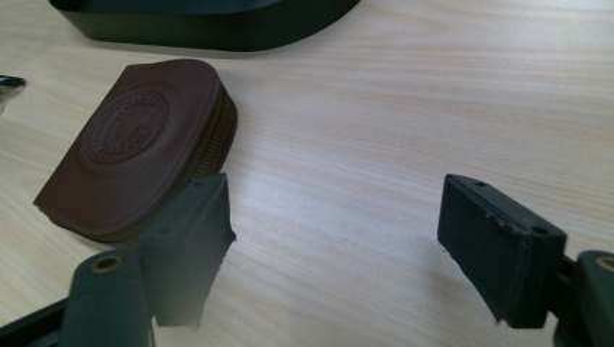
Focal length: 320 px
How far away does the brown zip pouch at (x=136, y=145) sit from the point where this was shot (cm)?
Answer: 15.6 centimetres
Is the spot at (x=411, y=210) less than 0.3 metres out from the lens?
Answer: yes
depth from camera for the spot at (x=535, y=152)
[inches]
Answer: 5.2 inches
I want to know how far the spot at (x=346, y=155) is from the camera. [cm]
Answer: 15.6 centimetres
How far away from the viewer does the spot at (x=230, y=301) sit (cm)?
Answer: 13.6 centimetres
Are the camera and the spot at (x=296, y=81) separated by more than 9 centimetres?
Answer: yes
